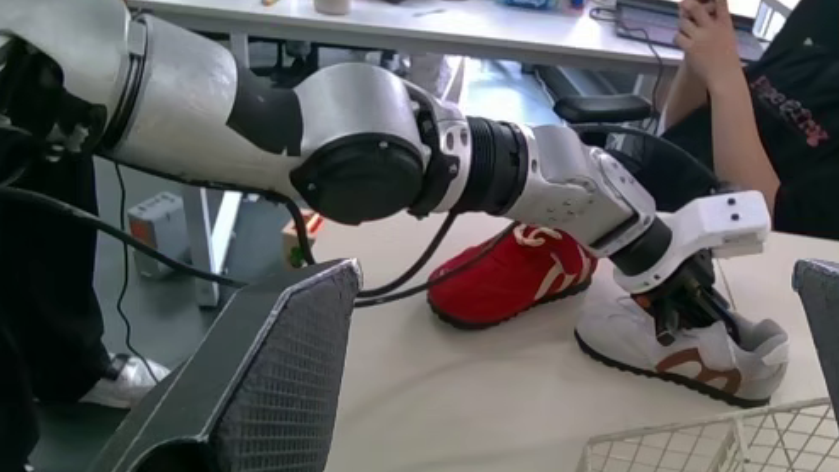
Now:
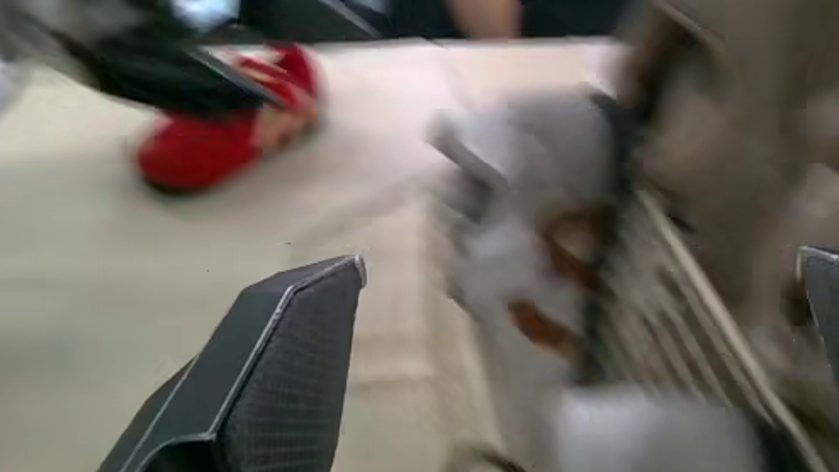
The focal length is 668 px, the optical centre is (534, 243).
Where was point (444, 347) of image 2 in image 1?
out of view
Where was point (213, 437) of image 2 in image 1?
on the gripper
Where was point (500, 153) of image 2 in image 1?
out of view
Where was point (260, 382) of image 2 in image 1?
on the gripper
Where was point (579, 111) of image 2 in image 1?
out of view
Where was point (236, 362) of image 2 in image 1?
on the gripper
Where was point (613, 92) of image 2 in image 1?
out of view
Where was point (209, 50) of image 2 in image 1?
moved
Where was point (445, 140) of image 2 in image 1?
moved
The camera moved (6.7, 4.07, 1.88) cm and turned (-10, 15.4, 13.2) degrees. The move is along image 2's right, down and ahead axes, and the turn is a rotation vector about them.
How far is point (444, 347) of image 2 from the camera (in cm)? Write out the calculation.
Same point in image 1: out of view, so can't triangulate
Depth ≈ 41.0 cm
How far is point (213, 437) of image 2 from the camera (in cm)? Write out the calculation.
Same point in image 1: it moves with the camera, so can't triangulate
Depth ≈ 5.9 cm
